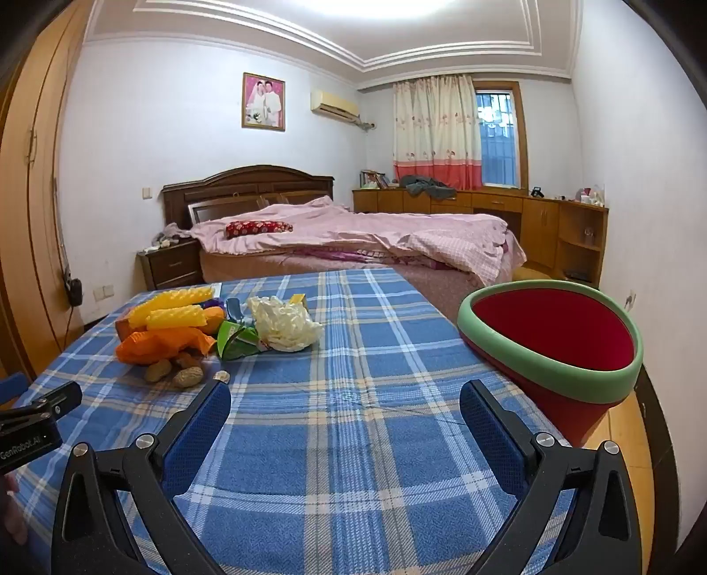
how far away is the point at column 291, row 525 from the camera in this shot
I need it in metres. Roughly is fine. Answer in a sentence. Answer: It's roughly 0.1 m from the lens.
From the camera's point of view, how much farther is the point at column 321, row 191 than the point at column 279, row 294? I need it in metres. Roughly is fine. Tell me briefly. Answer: About 2.6 m further away.
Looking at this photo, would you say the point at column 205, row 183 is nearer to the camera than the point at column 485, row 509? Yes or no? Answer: No.
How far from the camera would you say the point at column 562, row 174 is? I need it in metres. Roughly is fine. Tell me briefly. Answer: 2.2 m or so.
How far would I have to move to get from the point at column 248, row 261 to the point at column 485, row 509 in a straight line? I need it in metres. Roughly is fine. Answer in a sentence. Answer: My estimate is 1.5 m.
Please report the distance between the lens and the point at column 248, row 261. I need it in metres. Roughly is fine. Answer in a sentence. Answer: The camera is 1.4 m from the point at column 248, row 261.
